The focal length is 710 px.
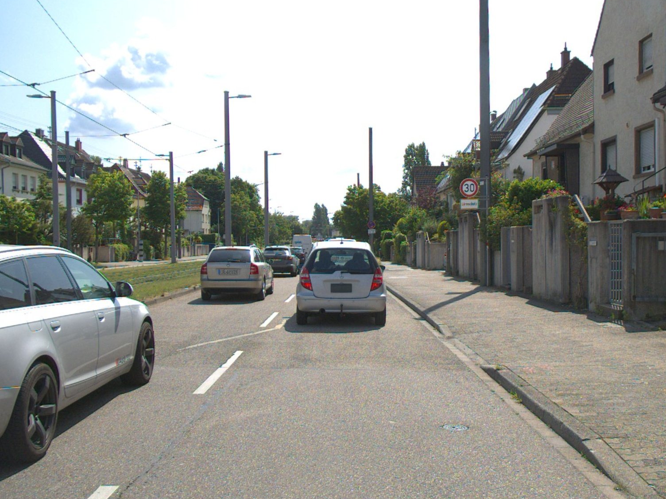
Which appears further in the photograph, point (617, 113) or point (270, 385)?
point (617, 113)

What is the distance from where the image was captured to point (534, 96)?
47973 mm

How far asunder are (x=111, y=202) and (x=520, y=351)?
195 ft

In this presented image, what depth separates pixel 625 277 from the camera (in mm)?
13032

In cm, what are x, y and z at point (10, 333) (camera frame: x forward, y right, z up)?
(472, -209, -52)

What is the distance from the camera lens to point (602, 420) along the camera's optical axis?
583cm

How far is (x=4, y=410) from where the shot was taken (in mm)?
4525

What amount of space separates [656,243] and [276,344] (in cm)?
661

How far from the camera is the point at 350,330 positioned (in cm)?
1290

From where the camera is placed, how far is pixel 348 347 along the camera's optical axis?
10839mm

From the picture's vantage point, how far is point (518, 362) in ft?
28.6

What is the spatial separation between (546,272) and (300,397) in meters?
11.8

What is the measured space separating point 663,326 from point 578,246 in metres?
4.37

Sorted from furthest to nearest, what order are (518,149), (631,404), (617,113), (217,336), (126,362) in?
(518,149)
(617,113)
(217,336)
(126,362)
(631,404)

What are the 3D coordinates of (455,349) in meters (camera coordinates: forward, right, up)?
(10.72, 1.86, -1.44)

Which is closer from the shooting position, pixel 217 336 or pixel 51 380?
pixel 51 380

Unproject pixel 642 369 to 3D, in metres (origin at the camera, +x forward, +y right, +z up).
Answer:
(7.90, 3.48, -1.29)

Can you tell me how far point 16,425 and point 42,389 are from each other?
0.42 metres

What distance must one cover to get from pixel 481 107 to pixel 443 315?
35.4 feet

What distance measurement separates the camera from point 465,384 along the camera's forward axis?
7.97m

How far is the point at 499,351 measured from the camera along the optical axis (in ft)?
33.8

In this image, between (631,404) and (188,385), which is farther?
(188,385)

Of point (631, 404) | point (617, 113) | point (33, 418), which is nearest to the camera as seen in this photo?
point (33, 418)
